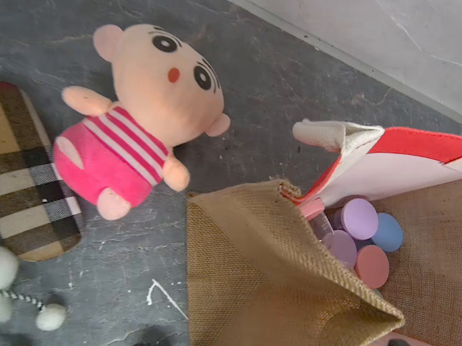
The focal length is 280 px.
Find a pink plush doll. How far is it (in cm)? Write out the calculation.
Location: (114, 157)
Edges: (79, 195), (187, 44)
Size in pixels = sqrt((187 - 79)^2 + (195 - 44)^2) = 186 px
Actual size: about 16.8 cm
Distance from the camera = focal length * actual size / size in pixels = 280 * 16.8 / 186 = 25.3 cm
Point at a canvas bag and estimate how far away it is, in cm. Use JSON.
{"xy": [460, 266], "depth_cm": 27.9}
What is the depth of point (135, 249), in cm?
31.1
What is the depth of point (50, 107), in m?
0.297
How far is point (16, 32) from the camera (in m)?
0.295
